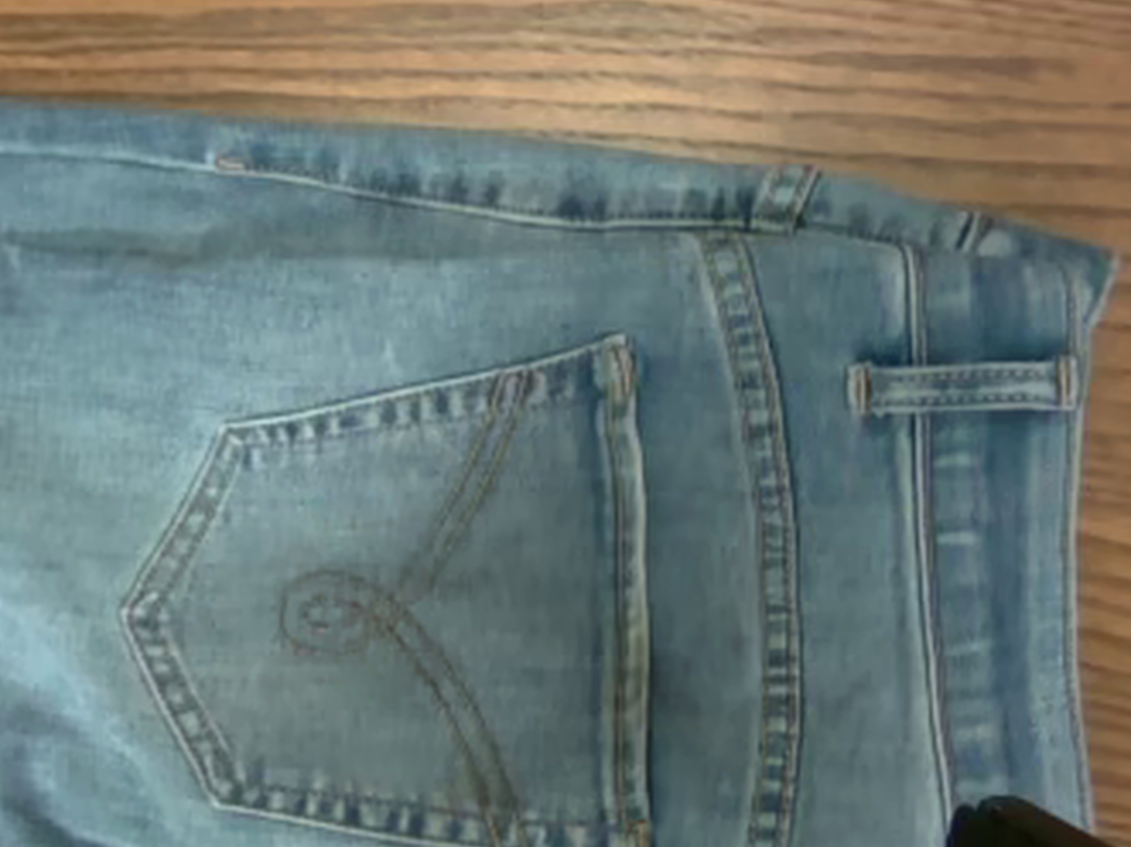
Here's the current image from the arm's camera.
teleop here, will the pocket seen at (384, 609) fit between the pads at 0.3 m open? Answer yes or no.
Yes.
Not the pixel distance, the real one: how far is the pocket seen at (384, 609) from the jeans seen at (264, 500)? Round it.
0.05 m.
